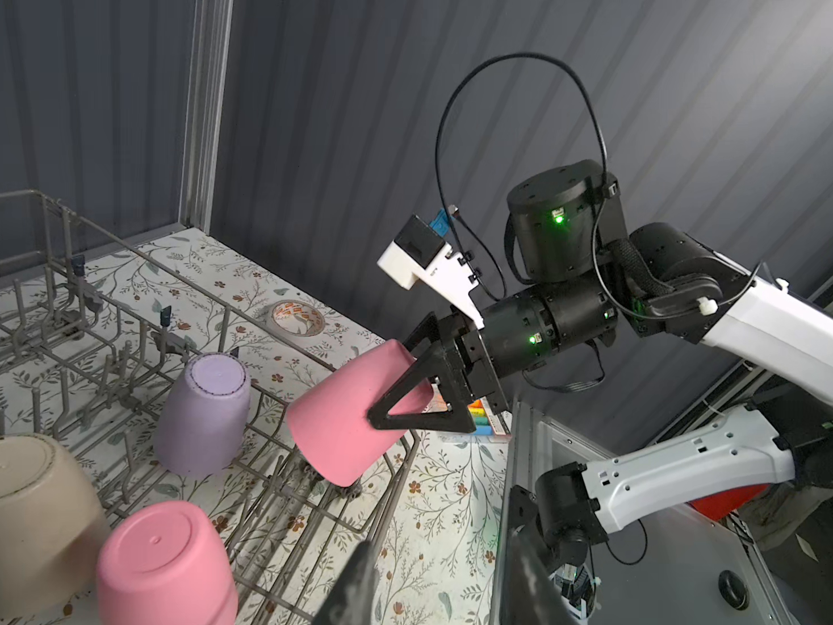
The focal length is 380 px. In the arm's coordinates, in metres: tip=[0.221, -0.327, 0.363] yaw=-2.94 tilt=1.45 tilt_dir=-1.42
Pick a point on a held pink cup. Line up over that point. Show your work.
Held pink cup: at (343, 425)
Spot straight below the gripper: below the image
Error right in the image ~ -0.019 m
Error up in the image ~ 0.160 m
Image right, in the arm's axes = (cos(yaw), sin(yaw)) = (cos(-2.94), sin(-2.94)) = (-0.980, -0.200)
Image up, in the arm's axes = (-sin(yaw), cos(yaw)) = (0.200, -0.980)
Move = error right * image right + error up * image up = -0.019 * (-0.980, -0.200) + 0.160 * (0.200, -0.980) = (0.051, -0.153) m
Target = tip + move = (0.221, -0.327) + (0.051, -0.153) = (0.272, -0.480) m
Distance to move = sqrt(0.051**2 + (-0.153)**2) = 0.161 m
Lined up before the move (within 0.02 m)? 0.161 >= 0.02, so no
